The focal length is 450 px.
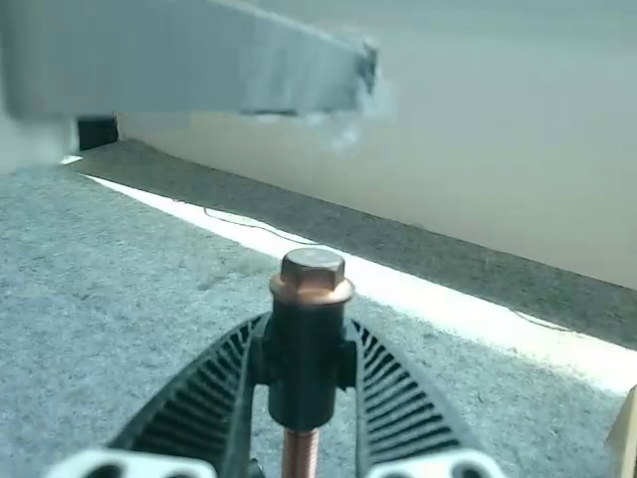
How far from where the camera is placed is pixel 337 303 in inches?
4.34

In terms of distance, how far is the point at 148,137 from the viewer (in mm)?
713

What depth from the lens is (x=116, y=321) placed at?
341mm

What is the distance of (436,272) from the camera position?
432 millimetres

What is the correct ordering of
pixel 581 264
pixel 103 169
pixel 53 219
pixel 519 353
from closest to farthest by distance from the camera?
pixel 519 353 → pixel 581 264 → pixel 53 219 → pixel 103 169

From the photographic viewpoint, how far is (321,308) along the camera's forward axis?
0.355ft

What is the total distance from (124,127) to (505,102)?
590 millimetres

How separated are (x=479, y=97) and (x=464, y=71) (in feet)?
0.094

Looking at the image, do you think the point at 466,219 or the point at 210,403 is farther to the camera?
the point at 466,219

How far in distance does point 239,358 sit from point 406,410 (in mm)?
40

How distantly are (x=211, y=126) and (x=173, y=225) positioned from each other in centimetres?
20.4

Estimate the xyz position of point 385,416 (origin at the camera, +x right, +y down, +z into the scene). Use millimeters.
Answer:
(11, 35, 88)

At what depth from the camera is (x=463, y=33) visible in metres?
0.420

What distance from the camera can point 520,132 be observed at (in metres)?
0.427

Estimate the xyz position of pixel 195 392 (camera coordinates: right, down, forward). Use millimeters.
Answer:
(-27, 31, 91)

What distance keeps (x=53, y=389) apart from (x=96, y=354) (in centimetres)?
3.5

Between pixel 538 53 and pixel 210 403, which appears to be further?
pixel 538 53

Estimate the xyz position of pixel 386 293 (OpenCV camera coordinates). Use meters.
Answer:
(0.050, 0.047, 0.395)

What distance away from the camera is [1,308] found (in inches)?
13.68

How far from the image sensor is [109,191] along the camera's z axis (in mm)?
558

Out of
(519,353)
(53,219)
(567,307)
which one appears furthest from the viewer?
(53,219)

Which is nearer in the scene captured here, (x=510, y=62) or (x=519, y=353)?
(x=519, y=353)

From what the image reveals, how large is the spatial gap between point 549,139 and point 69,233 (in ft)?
1.569
